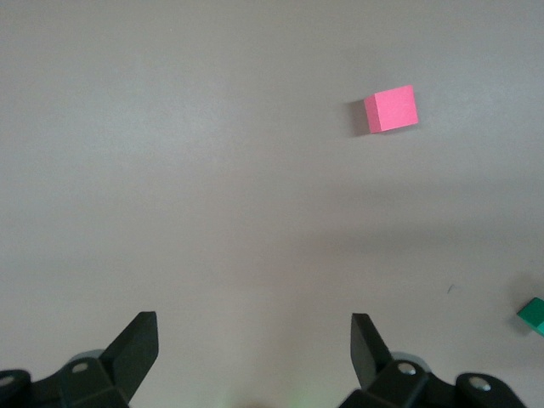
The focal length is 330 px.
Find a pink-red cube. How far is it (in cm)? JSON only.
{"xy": [392, 110], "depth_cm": 50.7}
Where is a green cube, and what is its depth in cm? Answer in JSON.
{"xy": [531, 314], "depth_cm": 60.9}
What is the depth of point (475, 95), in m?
0.560
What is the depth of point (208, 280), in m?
0.619
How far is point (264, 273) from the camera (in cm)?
61.6
